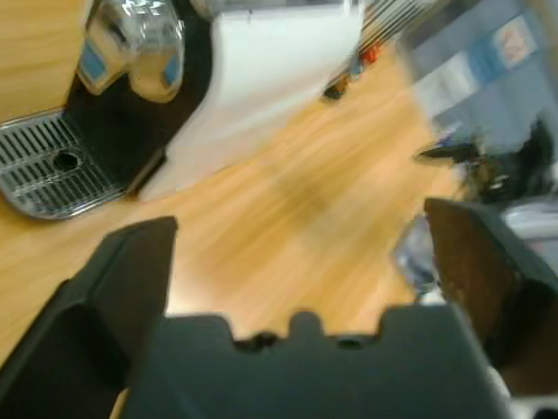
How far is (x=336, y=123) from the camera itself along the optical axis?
2.150ft

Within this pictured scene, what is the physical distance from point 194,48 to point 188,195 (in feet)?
0.699

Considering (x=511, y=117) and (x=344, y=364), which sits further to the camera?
(x=511, y=117)

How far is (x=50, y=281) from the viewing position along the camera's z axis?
0.904 ft

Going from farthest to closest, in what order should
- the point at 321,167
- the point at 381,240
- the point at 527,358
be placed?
the point at 381,240, the point at 321,167, the point at 527,358

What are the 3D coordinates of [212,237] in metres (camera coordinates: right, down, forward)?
(-0.076, 0.032, 0.389)

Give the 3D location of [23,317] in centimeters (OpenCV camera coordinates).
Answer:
(-19.2, 8.1, 25.5)

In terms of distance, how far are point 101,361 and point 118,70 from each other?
0.168m

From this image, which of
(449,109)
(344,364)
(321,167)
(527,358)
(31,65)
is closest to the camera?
(344,364)

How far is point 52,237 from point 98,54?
0.164 metres

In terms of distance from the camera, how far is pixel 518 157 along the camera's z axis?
39.1 centimetres

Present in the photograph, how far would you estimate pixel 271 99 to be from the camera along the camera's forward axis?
0.265 meters

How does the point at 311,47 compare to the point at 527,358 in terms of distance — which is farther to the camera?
the point at 311,47

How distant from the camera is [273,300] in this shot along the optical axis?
0.415 metres

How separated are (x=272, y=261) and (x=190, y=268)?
115 mm

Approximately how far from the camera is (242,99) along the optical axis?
222 mm

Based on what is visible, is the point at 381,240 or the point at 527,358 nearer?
the point at 527,358

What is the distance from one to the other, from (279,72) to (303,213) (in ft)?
0.954

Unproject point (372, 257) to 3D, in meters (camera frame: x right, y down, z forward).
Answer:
(0.165, 0.084, 0.590)

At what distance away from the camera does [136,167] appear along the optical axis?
11.18 inches

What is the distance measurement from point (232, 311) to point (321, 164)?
307 mm

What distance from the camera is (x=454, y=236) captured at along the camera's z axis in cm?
10.1

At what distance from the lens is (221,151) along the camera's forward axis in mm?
328
